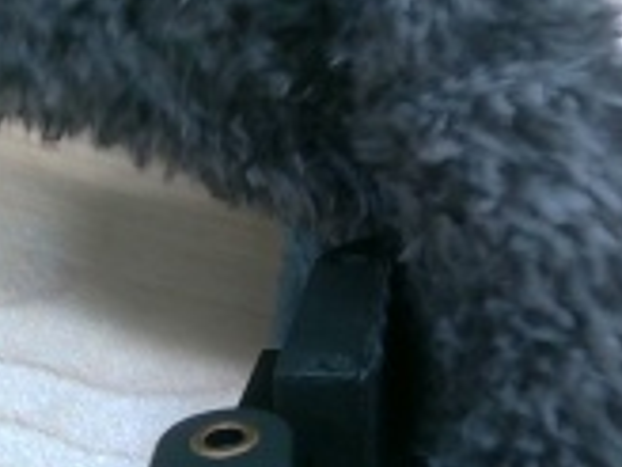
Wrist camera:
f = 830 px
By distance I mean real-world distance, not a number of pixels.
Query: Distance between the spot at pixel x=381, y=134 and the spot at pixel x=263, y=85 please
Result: Roughly 0.6 inches in a straight line.
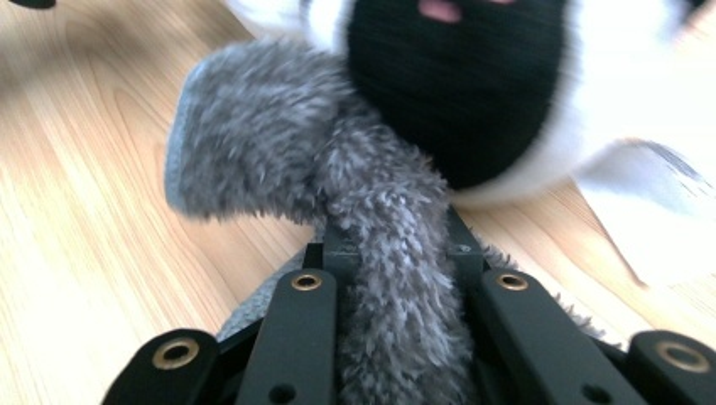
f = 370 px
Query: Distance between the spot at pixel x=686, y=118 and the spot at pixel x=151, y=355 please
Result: Roughly 9.6 inches in a straight line.
